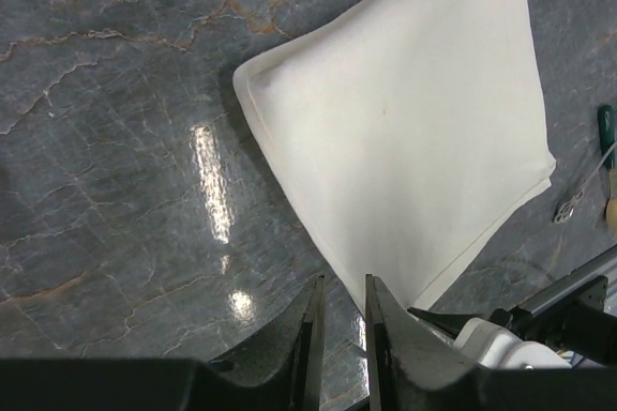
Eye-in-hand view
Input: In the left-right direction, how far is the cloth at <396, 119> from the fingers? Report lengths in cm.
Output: right 3.7 cm
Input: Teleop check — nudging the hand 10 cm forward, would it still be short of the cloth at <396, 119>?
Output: yes
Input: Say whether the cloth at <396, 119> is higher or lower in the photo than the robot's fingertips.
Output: higher
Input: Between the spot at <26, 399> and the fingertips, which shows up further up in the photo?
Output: the fingertips
